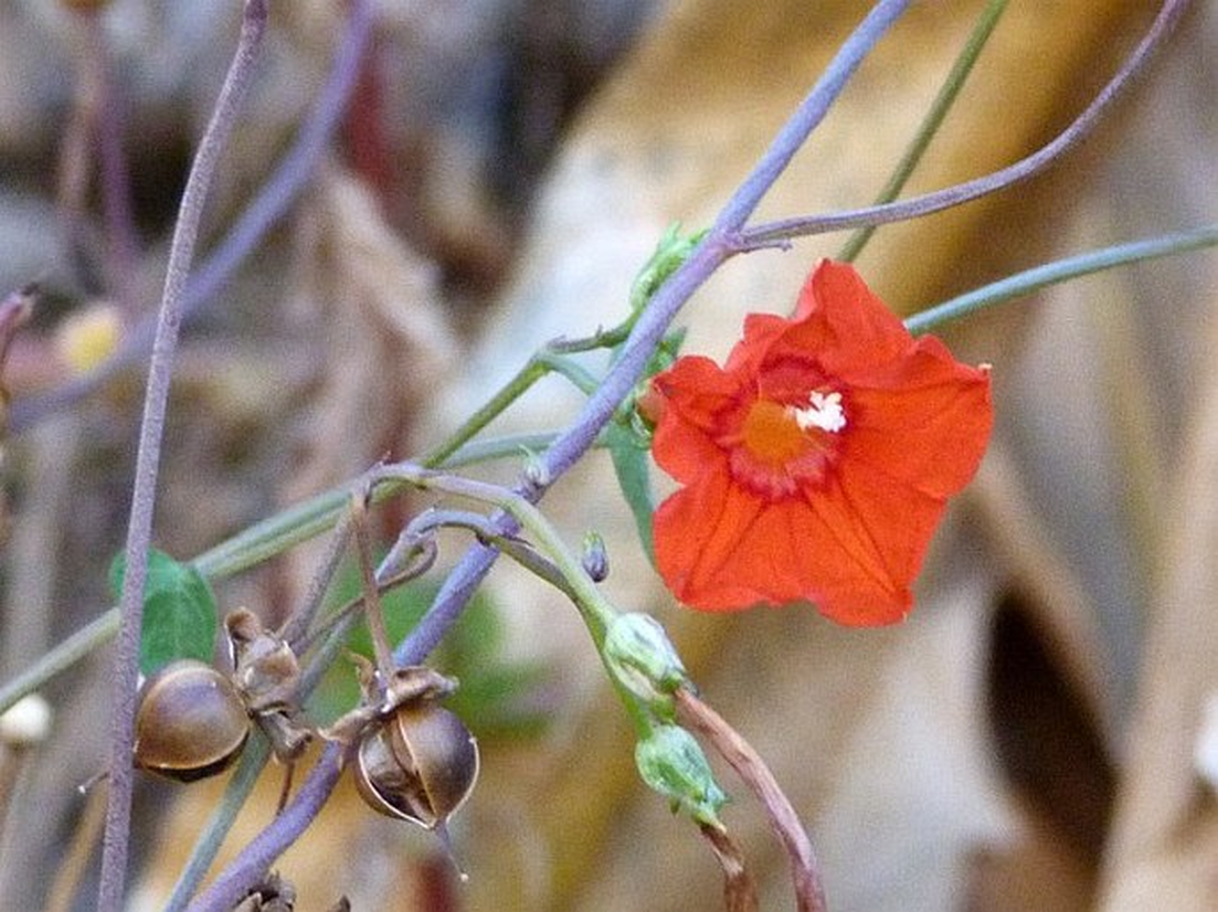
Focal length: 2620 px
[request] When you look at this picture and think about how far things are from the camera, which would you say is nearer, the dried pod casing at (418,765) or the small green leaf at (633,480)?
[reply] the dried pod casing
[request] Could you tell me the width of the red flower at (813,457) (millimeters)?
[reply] approximately 21 mm
